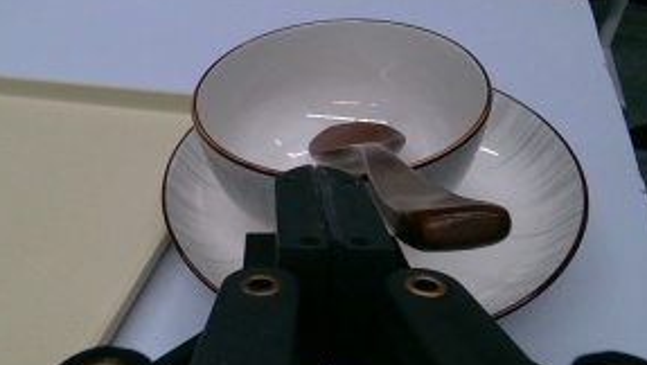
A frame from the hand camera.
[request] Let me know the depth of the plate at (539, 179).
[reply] The range from the camera to the plate at (539, 179) is 0.228 meters.
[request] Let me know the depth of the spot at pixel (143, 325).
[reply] The range from the camera to the spot at pixel (143, 325) is 0.196 meters.
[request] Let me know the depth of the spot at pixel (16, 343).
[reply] The range from the camera to the spot at pixel (16, 343) is 0.188 meters.
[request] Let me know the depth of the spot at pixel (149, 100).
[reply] The range from the camera to the spot at pixel (149, 100) is 0.311 meters.
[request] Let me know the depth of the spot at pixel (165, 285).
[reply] The range from the camera to the spot at pixel (165, 285) is 0.211 meters.
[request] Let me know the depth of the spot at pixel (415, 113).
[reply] The range from the camera to the spot at pixel (415, 113) is 0.230 meters.
